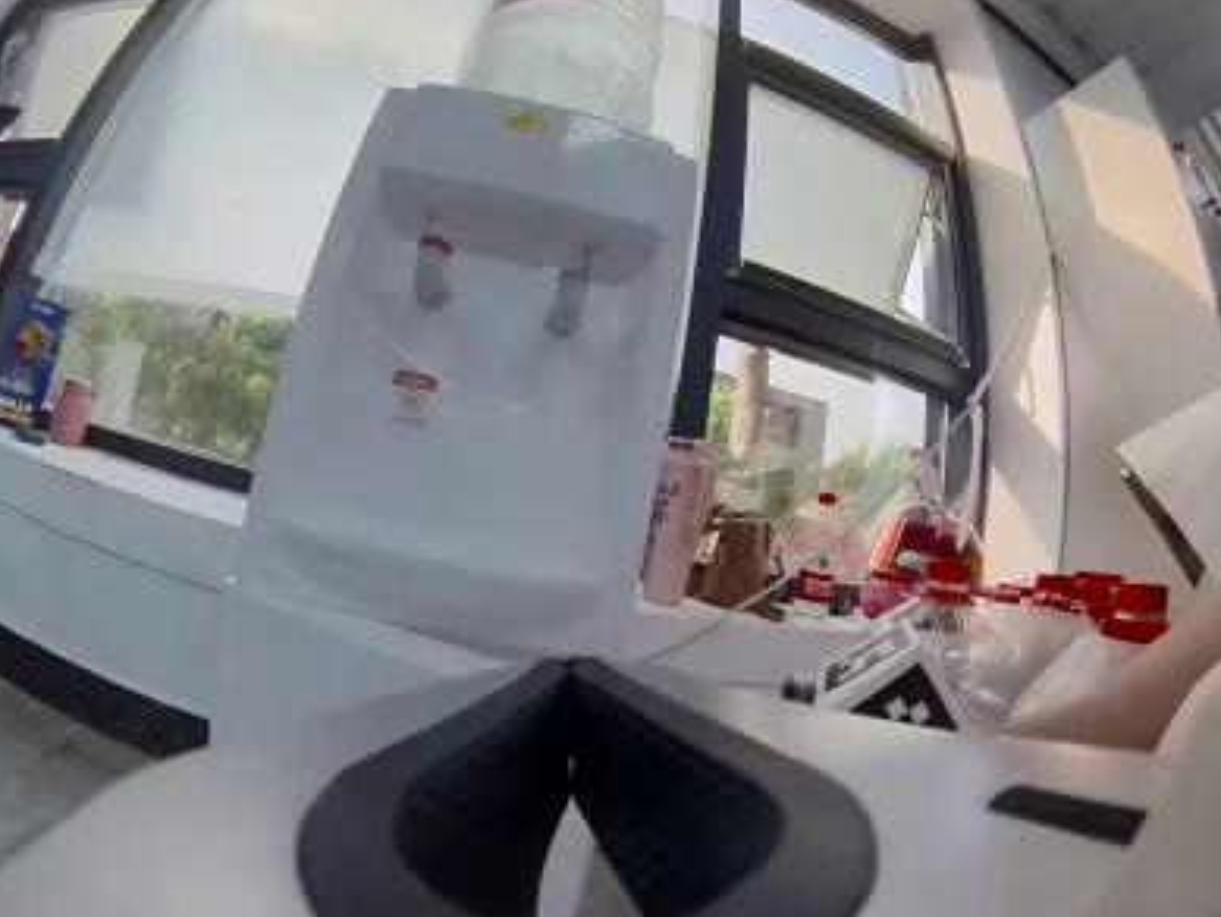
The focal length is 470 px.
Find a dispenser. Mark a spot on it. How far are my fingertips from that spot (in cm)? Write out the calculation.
Where the fingertips would meet: at (595, 654), depth: about 11.0 cm
Dispenser: at (475, 362), depth: about 37.2 cm
Ahead = object depth - fingertip depth = 37.2 - 11.0 = 26.2 cm
Right of the fingertips: about -7.7 cm
Down from the fingertips: about -11.2 cm
Straight-line distance = sqrt(ahead^2 + right^2 + down^2) = sqrt(26.2^2 + (-7.7)^2 + (-11.2)^2) = 29.5 cm
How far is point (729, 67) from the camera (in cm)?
109.0
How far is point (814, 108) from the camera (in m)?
1.214
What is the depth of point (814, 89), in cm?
117.8
